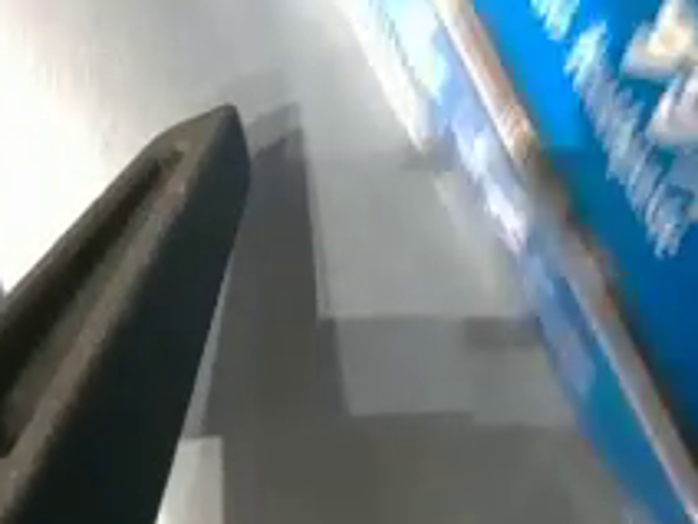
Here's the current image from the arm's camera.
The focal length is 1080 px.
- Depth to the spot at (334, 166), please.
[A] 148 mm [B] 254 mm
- [A]
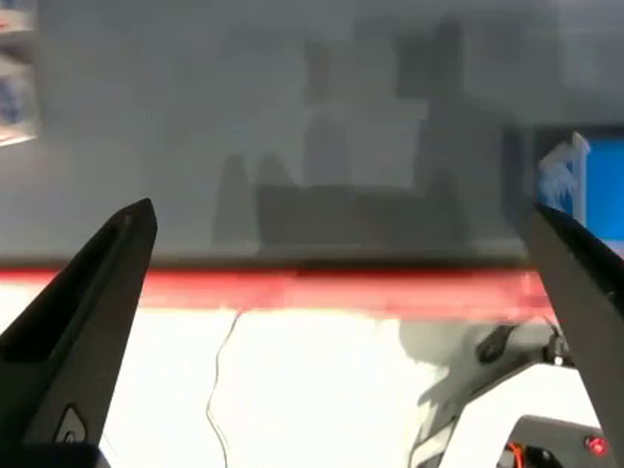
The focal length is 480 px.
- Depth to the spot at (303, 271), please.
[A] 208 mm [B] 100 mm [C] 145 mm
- [A]
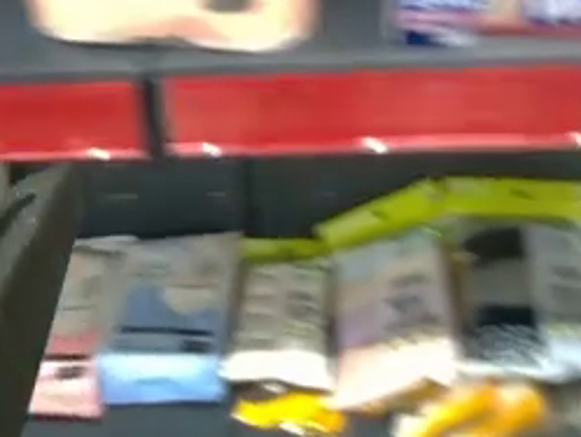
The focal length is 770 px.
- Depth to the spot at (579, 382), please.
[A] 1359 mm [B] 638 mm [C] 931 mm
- [B]
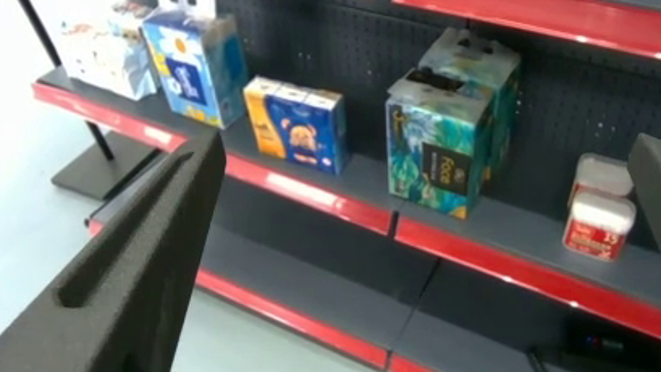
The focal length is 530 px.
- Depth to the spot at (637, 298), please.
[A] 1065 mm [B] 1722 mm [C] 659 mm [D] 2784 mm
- [C]
